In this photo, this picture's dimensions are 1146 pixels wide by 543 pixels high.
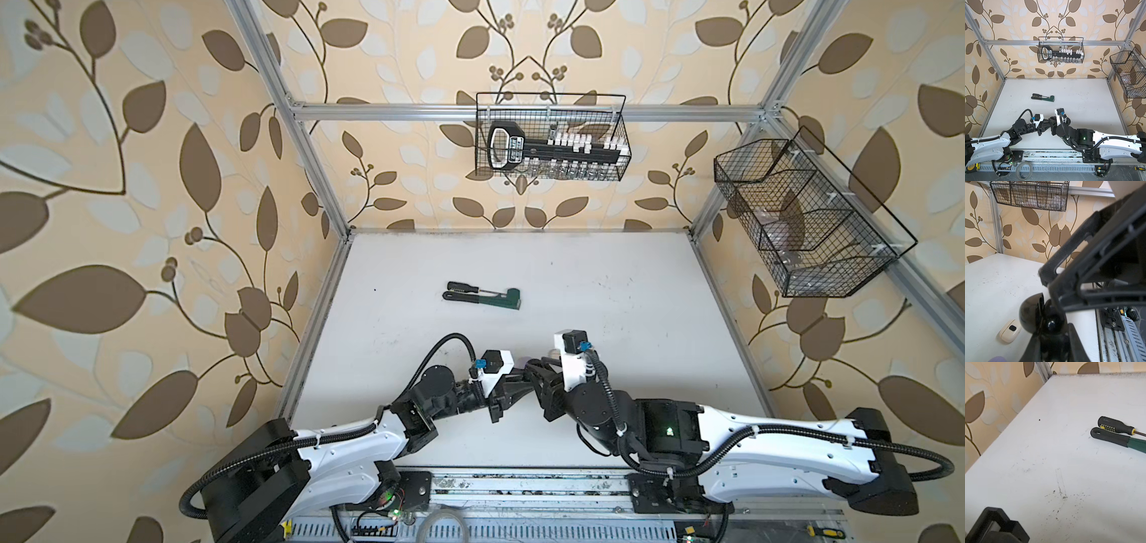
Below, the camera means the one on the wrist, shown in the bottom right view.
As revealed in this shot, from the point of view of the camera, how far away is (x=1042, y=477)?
49.7cm

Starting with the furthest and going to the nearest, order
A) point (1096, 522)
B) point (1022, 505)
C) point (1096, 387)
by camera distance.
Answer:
point (1096, 387) > point (1022, 505) > point (1096, 522)

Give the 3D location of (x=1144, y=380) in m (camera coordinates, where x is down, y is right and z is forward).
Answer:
(-0.192, 0.259, 0.603)

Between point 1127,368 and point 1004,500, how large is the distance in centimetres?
53.0

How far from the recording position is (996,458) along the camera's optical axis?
625mm

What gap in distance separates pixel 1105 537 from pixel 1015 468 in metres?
0.302

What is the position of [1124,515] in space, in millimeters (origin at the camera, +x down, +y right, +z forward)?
(104, 123, 356)

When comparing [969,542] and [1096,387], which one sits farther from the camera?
[1096,387]

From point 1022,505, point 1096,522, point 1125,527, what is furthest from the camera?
point 1022,505

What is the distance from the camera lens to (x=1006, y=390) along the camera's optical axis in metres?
0.789

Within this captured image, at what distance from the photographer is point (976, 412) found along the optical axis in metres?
0.713

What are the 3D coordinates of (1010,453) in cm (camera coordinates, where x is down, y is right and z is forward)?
(0.4, -12.5, 61.2)

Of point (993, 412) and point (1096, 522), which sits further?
point (993, 412)

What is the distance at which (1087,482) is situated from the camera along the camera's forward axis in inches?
17.20

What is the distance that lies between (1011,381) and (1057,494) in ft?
1.655

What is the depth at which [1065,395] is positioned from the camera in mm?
711

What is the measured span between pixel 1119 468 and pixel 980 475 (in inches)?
14.92

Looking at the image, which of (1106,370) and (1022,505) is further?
(1106,370)

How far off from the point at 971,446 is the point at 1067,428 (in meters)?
0.334

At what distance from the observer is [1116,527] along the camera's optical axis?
0.348 m

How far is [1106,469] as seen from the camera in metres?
0.440

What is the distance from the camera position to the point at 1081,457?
0.491m

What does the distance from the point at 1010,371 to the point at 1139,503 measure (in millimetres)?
636
